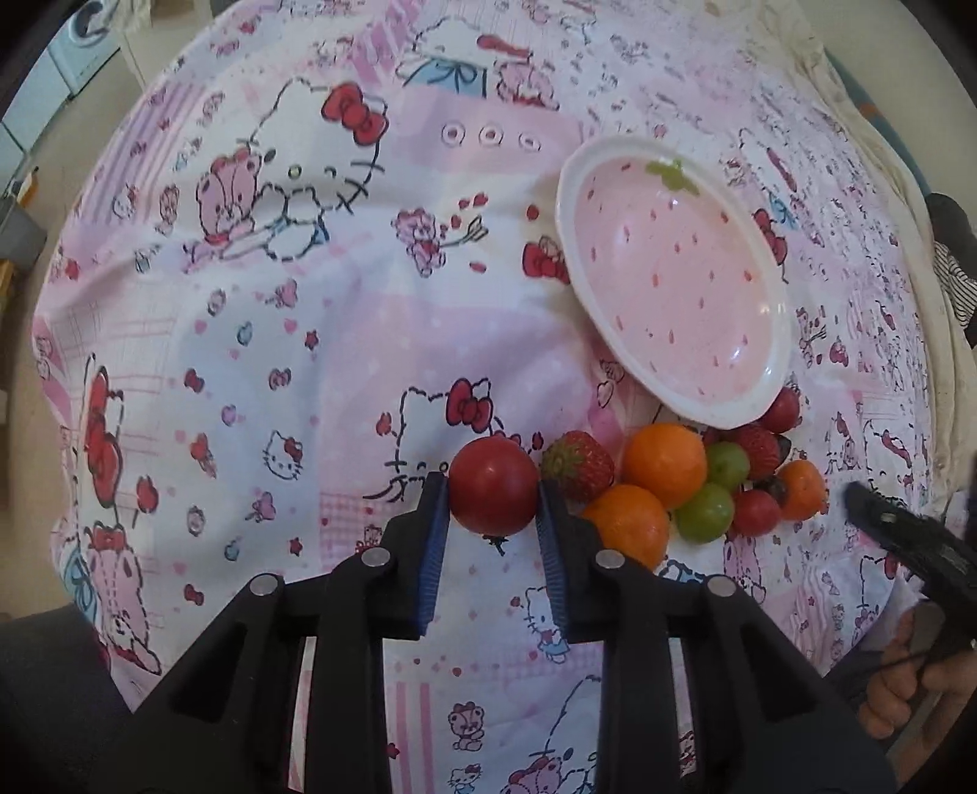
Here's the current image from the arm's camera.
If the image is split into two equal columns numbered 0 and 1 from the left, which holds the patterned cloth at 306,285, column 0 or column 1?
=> column 0
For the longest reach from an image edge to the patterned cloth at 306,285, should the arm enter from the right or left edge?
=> right
